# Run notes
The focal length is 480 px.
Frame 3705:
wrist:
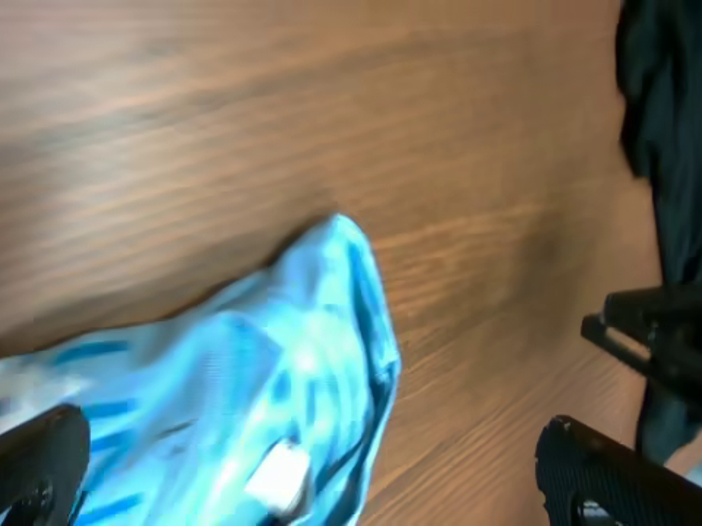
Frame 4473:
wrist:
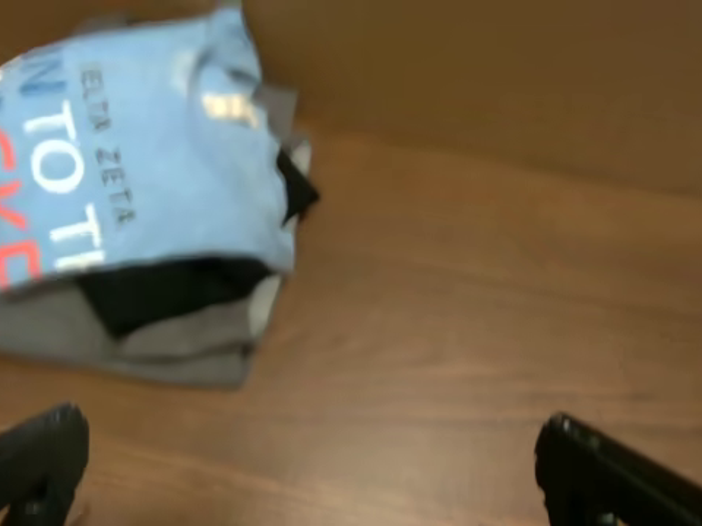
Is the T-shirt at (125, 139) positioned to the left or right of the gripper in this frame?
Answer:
left
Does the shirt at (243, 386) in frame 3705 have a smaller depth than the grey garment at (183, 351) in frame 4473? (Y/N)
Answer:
Y.
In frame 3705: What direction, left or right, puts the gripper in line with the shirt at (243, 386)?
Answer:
left
